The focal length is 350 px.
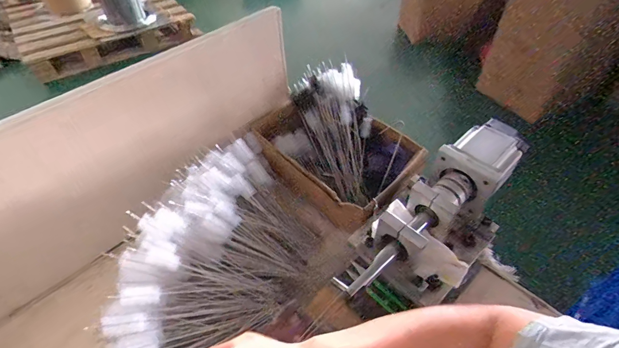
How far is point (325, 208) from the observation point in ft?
1.958

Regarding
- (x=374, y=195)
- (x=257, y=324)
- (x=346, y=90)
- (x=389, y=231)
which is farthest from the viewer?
(x=346, y=90)

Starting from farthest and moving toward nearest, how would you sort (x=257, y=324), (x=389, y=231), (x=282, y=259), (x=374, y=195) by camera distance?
1. (x=374, y=195)
2. (x=282, y=259)
3. (x=257, y=324)
4. (x=389, y=231)

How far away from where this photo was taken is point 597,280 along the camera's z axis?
0.439 meters

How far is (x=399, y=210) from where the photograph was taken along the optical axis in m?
0.482

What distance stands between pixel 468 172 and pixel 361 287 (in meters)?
0.217

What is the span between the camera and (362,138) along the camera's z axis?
26.32 inches

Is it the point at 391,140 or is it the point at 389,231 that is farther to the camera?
the point at 391,140

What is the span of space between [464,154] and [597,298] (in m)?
0.246

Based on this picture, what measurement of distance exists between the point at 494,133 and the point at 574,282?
221 millimetres

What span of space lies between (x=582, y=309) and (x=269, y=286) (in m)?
0.426

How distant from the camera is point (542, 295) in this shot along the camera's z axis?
512 mm

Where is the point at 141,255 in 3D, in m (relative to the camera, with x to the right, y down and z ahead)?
(-0.198, 0.096, 0.416)

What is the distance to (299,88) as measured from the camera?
0.697 metres

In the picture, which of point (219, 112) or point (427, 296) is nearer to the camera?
point (427, 296)

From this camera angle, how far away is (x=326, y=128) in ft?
2.213

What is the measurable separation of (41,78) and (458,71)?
260.9 centimetres

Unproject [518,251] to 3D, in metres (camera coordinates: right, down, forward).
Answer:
(0.293, 0.109, 0.494)

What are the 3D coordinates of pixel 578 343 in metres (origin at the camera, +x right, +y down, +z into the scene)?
(0.203, 0.128, 0.265)

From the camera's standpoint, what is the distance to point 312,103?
0.685 metres

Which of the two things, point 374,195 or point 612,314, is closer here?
point 612,314

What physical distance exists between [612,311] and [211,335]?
50.9 centimetres

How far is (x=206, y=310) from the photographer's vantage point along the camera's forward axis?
0.465 m
